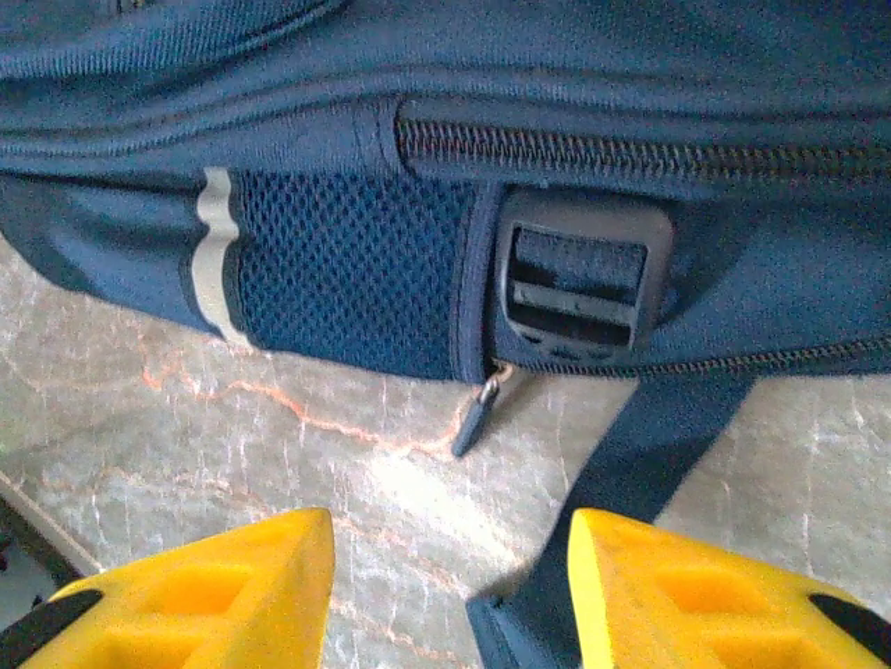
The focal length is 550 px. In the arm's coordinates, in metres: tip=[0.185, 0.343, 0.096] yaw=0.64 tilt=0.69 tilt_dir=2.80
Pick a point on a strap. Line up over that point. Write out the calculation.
Strap: pixel (655, 462)
Spot straight below the gripper: (561, 470)
Offset right in the image ≈ 0.028 m
Offset up in the image ≈ 0.004 m
Image right, in the arm's axes = (cos(yaw), sin(yaw)) = (cos(0.64), sin(0.64)) = (0.802, 0.597)
Image up, in the arm's axes = (-sin(yaw), cos(yaw)) = (-0.597, 0.802)
Move = offset right × image right + offset up × image up = 0.028 × (0.802, 0.597) + 0.004 × (-0.597, 0.802) = (0.020, 0.020) m
Goal = tip + move = (0.185, 0.343) + (0.020, 0.020) = (0.205, 0.363) m
Distance to move = √(0.020² + 0.020²) = 0.028 m
Lined up before moving (within 0.02 m)? 0.028 ≥ 0.02, so no
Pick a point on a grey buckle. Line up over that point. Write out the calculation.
Grey buckle: pixel (585, 279)
Spot straight below the gripper: (561, 470)
Offset right in the image ≈ 0.020 m
Offset up in the image ≈ 0.046 m
Image right, in the arm's axes = (cos(yaw), sin(yaw)) = (cos(0.64), sin(0.64)) = (0.802, 0.597)
Image up, in the arm's axes = (-sin(yaw), cos(yaw)) = (-0.597, 0.802)
Move = offset right × image right + offset up × image up = 0.020 × (0.802, 0.597) + 0.046 × (-0.597, 0.802) = (-0.011, 0.049) m
Goal = tip + move = (0.185, 0.343) + (-0.011, 0.049) = (0.174, 0.392) m
Distance to move = √((-0.011)² + 0.049²) = 0.050 m
Lined up before moving (within 0.02 m)? 0.050 ≥ 0.02, so no
